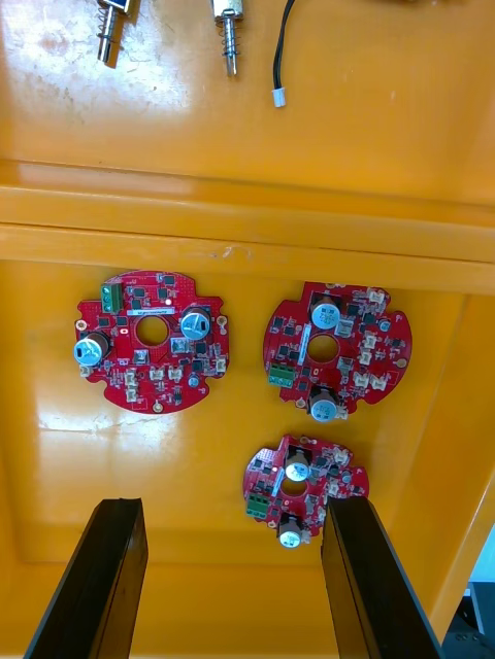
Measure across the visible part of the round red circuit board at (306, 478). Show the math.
Real span: about 8.5 cm
Opposite edges: (255, 518), (346, 448)
Span in pixels = sqrt((346 - 255)^2 + (518 - 448)^2) = 115 px
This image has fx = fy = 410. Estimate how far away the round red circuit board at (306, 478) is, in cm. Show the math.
Distance from the camera = focal length * real span / span in pixels = 410 * 8.5 / 115 = 30.3 cm
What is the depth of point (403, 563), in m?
0.31
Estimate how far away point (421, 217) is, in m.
0.18
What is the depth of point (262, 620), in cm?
30.7
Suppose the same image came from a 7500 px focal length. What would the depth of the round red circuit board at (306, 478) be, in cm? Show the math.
Distance from the camera = focal length * real span / span in pixels = 7500 * 8.5 / 115 = 554.3 cm
